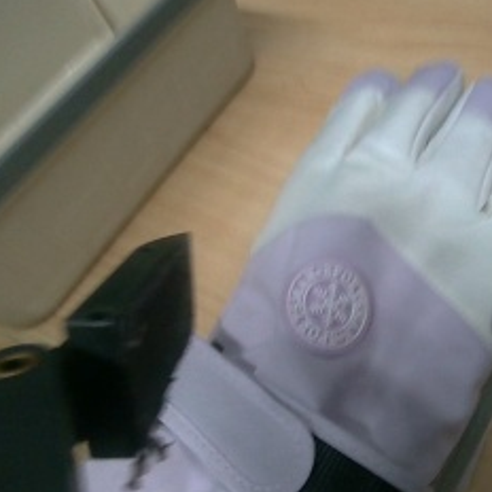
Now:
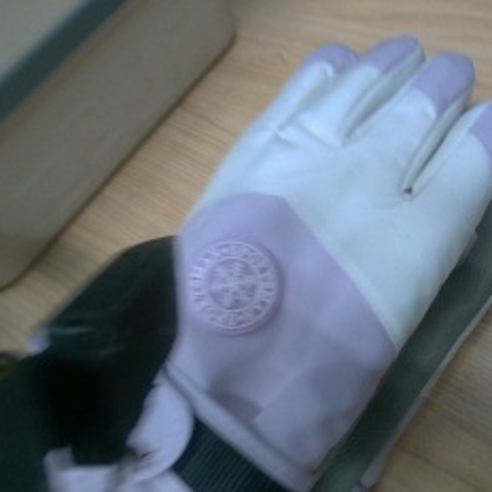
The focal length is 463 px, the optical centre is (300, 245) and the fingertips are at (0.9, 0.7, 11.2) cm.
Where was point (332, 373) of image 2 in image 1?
[433, 386]
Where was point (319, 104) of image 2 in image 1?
[381, 129]
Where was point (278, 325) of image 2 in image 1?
[373, 342]
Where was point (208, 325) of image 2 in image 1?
[311, 346]
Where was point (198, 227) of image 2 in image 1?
[280, 250]
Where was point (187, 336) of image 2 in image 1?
[291, 358]
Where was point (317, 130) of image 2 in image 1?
[385, 153]
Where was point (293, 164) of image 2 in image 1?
[369, 186]
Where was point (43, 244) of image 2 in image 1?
[78, 276]
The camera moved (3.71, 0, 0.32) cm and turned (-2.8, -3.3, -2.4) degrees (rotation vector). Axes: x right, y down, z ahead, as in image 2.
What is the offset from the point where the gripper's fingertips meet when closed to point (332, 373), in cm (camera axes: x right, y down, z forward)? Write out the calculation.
Same point in image 1: (433, 386)
Lens distortion: small
Without the rotation = (433, 386) rotated by (2.8, 3.3, 2.4) degrees = (455, 370)
Disparity in x = 455 - 332 = 123 px
Pixels from centre = 455 - 300 = 155 px
Depth = (focal length * move right - pixels from centre * move ahead) / disparity = (463 * 3.71 - 155 * 0.32) / 123 = (1717.73 - 49.6) / 123 = 1668.13 / 123 = 13.6 cm
Right of the camera = (x - centre x) * depth / focal length = (332 - 300) * 13.6 / 463 = 0.9 cm
Down from the camera = (y - centre y) * depth / focal length = (373 - 245) * 13.6 / 463 = 3.8 cm
From the fingertips = (right, down, depth) - fingertips = (0.9, 3.8, 13.6) - (0.9, 0.7, 11.2) = (0.0, 3.1, 2.4) cm
If I closed now, would that point be between the fingertips? no
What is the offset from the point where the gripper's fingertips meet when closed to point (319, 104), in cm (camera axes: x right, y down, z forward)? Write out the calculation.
Same point in image 1: (381, 129)
Lens distortion: small
Without the rotation = (381, 129) rotated by (2.8, 3.3, 2.4) degrees = (416, 107)
Disparity in x = 416 - 319 = 97 px
Pixels from centre = 416 - 300 = 116 px
Depth = (focal length * move right - pixels from centre * move ahead) / disparity = (463 * 3.71 - 116 * 0.32) / 97 = (1717.73 - 37.12) / 97 = 1680.61 / 97 = 17.3 cm
Right of the camera = (x - centre x) * depth / focal length = (319 - 300) * 17.3 / 463 = 0.7 cm
Down from the camera = (y - centre y) * depth / focal length = (104 - 245) * 17.3 / 463 = -5.3 cm
From the fingertips = (right, down, depth) - fingertips = (0.7, -5.3, 17.3) - (0.9, 0.7, 11.2) = (-0.2, -6.0, 6.1) cm
If I closed now, would that point be between the fingertips? no
